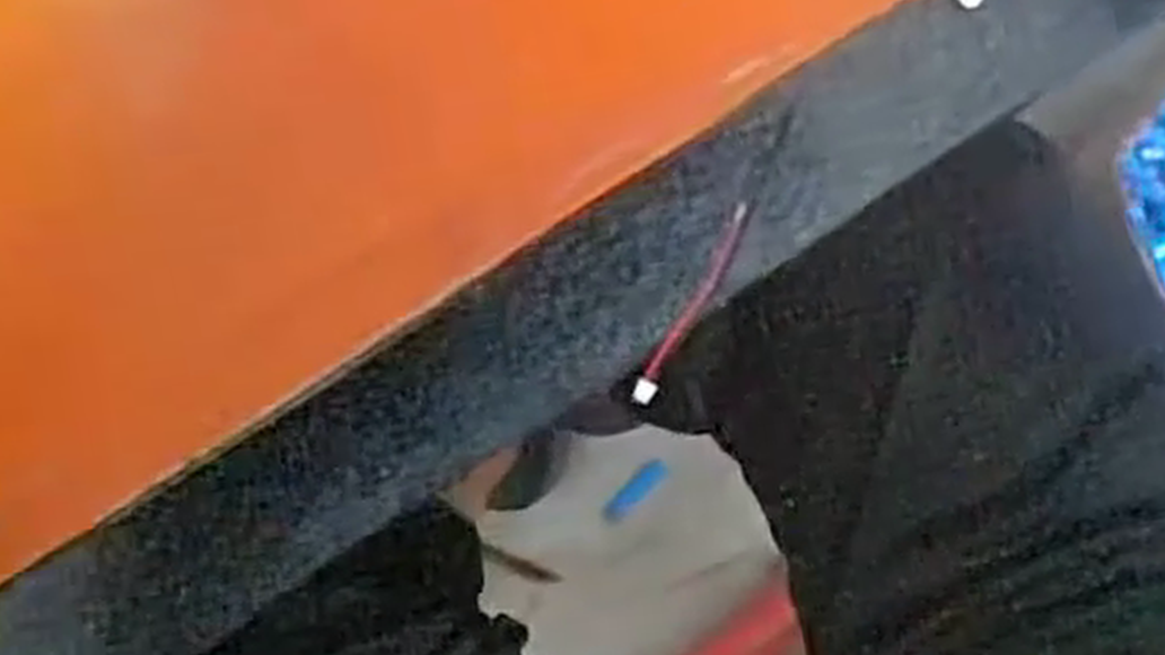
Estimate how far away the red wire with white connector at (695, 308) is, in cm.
34.6
